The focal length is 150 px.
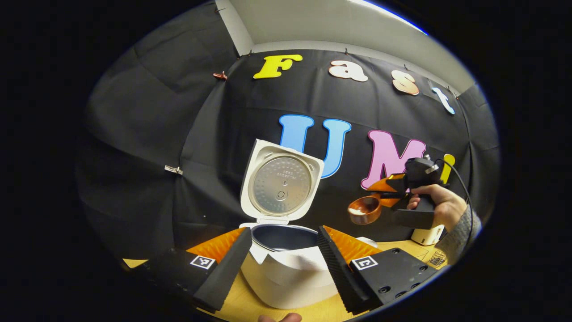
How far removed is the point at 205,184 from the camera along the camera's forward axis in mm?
629

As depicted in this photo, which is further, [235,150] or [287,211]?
[235,150]

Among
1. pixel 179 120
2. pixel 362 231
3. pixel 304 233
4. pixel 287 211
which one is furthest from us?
pixel 362 231

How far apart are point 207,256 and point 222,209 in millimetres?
666

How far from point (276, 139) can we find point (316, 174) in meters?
0.293

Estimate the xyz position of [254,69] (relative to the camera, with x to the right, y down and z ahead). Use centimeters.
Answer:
(-21.6, -75.1, 78.1)

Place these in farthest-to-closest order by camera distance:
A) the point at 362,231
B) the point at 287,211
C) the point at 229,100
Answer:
the point at 229,100 → the point at 362,231 → the point at 287,211

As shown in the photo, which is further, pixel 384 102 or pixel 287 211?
pixel 384 102

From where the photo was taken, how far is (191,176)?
575 millimetres

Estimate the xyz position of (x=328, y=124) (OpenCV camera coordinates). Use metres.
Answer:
(0.199, -0.205, 0.620)

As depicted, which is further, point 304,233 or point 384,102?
point 384,102

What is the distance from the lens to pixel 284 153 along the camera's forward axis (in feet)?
1.318

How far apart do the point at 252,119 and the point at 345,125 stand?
463 millimetres

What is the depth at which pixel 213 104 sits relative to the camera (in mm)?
696

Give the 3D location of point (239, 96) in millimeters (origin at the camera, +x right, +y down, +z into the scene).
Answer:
(-274, -454, 734)

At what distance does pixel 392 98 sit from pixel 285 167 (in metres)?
0.748

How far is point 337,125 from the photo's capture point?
61.0 centimetres

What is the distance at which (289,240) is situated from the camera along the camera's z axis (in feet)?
1.195

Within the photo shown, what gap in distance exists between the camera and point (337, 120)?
2.013 feet

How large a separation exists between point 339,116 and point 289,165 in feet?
1.341

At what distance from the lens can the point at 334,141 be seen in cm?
60.9

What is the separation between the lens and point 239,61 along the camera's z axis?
0.838 meters

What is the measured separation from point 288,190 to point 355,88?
0.707m
